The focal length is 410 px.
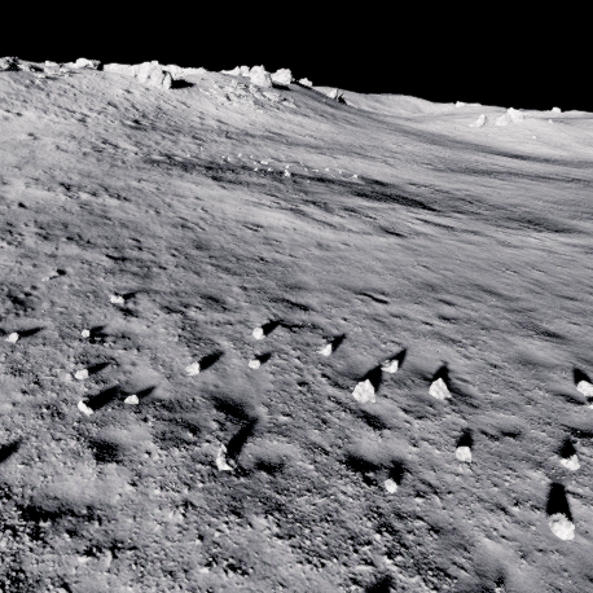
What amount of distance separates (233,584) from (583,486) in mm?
5160

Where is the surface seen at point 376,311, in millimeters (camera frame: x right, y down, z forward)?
(2028, 397, 10567)

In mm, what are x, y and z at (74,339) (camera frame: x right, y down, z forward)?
(-4388, 870, 8119)

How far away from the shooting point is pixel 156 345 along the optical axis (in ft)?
27.0

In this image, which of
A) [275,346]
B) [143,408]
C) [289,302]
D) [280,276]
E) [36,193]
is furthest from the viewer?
[36,193]

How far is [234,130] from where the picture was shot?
4225 centimetres

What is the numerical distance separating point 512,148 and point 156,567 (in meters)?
80.8

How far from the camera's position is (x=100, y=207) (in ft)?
53.0

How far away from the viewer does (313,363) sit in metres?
8.20

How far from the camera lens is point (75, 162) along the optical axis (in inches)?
919

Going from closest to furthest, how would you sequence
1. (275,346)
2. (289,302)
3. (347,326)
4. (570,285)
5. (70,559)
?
(70,559) → (275,346) → (347,326) → (289,302) → (570,285)

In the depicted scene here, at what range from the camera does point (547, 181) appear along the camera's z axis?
35.2m

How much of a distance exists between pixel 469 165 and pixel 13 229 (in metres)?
38.6

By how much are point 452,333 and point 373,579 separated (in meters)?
6.52

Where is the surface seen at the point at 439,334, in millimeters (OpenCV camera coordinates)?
(3372, 917, 9769)

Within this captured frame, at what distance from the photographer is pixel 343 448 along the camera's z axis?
621 centimetres

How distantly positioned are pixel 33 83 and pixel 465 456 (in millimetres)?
51514

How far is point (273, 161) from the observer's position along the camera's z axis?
31704mm

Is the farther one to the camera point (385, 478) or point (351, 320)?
point (351, 320)

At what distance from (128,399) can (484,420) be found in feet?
19.8

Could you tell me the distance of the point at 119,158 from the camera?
2591 cm

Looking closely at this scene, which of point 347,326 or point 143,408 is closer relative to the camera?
point 143,408

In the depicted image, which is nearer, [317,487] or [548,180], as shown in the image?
[317,487]
